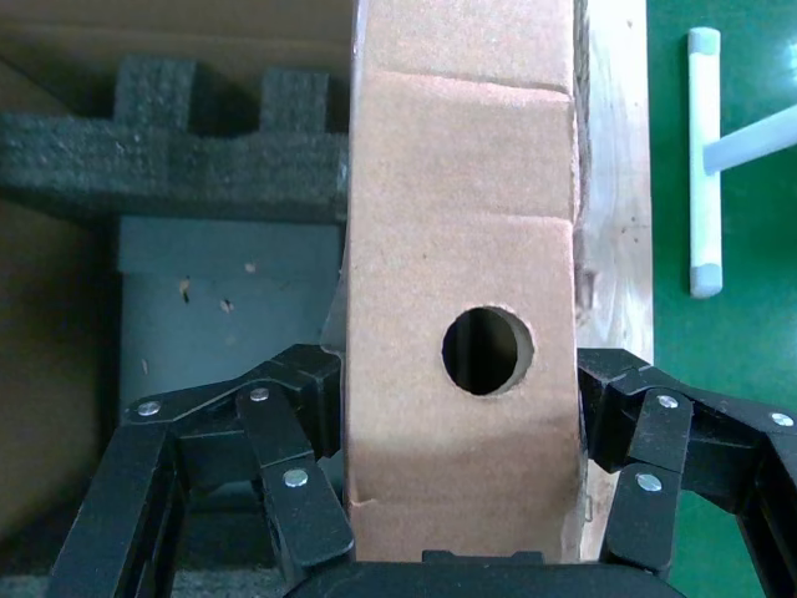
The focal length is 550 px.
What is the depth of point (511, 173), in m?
0.12
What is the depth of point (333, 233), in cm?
40.0
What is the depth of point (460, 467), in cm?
11.7
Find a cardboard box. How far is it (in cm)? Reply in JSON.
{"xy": [466, 102], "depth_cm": 12.0}
